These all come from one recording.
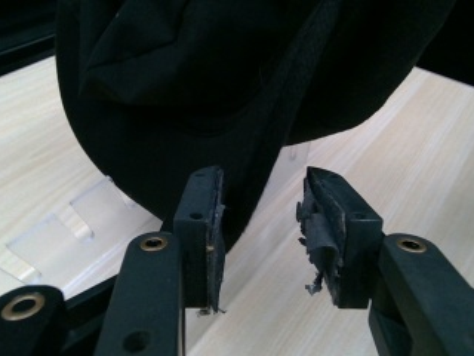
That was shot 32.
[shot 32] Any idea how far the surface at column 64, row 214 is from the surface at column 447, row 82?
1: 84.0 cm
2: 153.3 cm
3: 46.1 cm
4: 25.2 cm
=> 3: 46.1 cm
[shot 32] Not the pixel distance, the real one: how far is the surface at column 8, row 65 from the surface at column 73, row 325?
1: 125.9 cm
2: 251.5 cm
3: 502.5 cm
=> 1: 125.9 cm
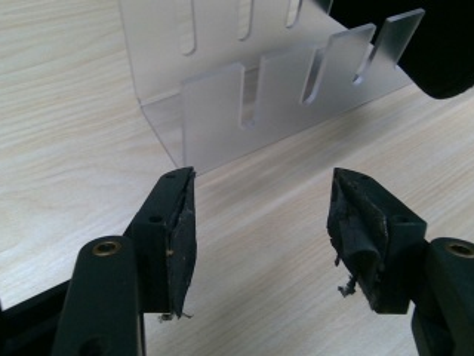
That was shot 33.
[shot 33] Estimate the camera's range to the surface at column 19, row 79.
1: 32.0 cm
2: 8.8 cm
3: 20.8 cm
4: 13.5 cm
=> 3: 20.8 cm
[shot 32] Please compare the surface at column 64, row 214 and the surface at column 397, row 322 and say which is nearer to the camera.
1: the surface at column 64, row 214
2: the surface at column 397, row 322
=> 2: the surface at column 397, row 322
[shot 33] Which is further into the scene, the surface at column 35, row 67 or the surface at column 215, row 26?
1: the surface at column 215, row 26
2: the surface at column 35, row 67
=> 2: the surface at column 35, row 67
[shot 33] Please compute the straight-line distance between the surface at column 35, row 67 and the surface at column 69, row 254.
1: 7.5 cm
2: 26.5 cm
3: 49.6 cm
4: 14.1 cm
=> 4: 14.1 cm
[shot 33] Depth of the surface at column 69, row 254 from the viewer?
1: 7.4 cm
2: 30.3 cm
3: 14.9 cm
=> 3: 14.9 cm
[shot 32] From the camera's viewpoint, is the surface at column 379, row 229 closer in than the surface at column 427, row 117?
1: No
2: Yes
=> 2: Yes
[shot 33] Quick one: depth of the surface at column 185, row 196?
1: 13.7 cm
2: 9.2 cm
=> 2: 9.2 cm
